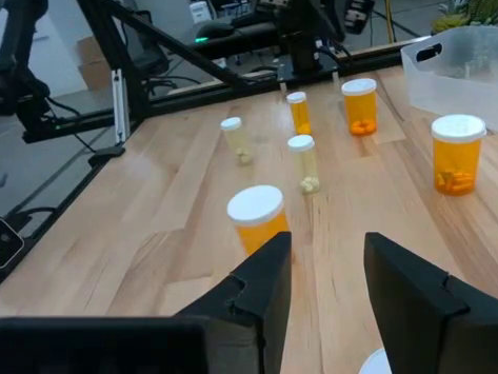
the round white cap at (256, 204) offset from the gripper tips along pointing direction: 147mm
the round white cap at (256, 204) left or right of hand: Left
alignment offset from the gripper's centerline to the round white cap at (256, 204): 46mm to the left / 51mm down
